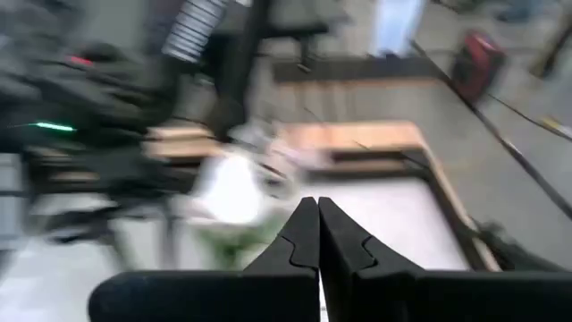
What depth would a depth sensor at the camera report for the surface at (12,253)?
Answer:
44.0 centimetres
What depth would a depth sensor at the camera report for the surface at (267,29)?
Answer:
40.5 centimetres
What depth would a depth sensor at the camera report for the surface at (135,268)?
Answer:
42.8 centimetres
